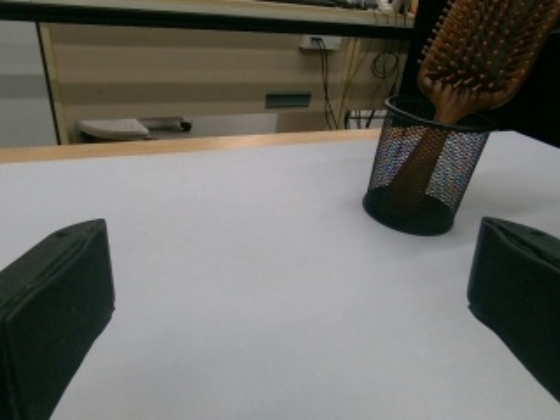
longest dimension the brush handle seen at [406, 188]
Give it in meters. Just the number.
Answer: 0.077
